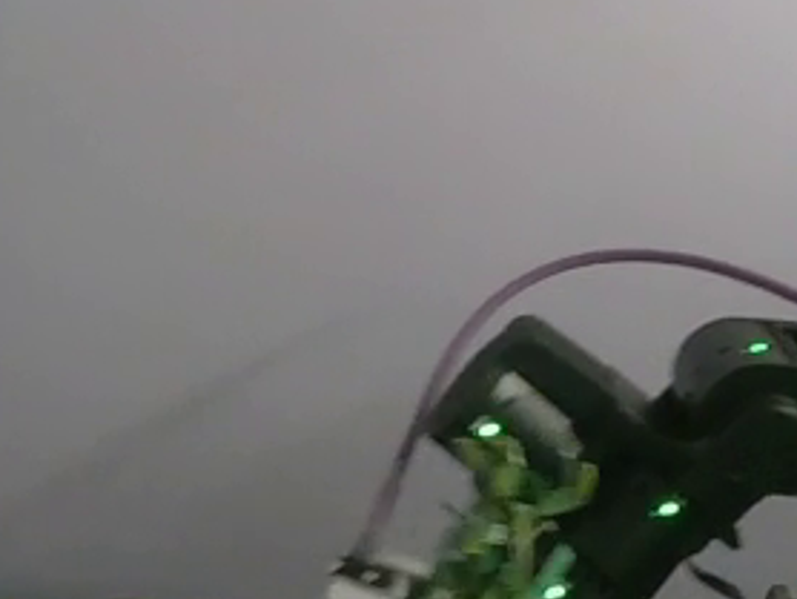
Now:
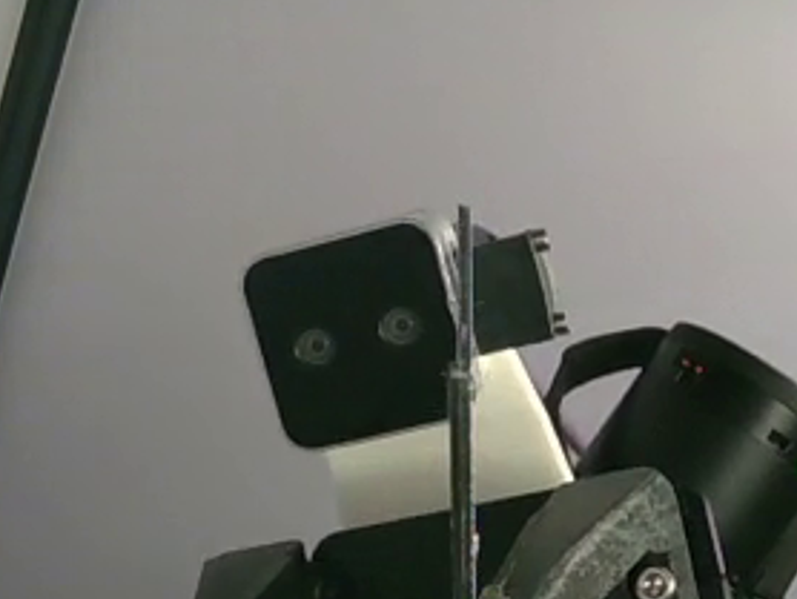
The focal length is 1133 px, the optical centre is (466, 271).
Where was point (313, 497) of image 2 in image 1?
[323, 267]
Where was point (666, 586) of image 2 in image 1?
moved
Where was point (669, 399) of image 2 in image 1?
moved
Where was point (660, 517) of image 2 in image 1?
moved
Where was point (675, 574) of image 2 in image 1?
moved
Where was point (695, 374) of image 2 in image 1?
moved
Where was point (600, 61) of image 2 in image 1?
out of view
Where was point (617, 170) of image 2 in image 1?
out of view
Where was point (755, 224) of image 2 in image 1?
out of view
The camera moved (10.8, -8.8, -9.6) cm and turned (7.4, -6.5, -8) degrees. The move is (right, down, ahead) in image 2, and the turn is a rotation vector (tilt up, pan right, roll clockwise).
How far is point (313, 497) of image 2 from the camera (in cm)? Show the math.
In image 1: (323, 267)
Lens distortion: small
Without the rotation = (323, 267) rotated by (-7.4, 6.5, 8) degrees = (443, 402)
Disparity in x = 443 − 313 = 130 px
Pixels from centre = 443 − 466 = -23 px
Depth = (focal length × move right − pixels from centre × move ahead) ÷ disparity = (1133 × 10.8 − (-23) × (-9.6)) ÷ 130 = (12236.4 − 220.8) ÷ 130 = 12015.6 ÷ 130 = 92.4 cm
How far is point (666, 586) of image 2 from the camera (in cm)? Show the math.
In image 1: it moved, so can't triangulate
Depth ≈ 19.6 cm
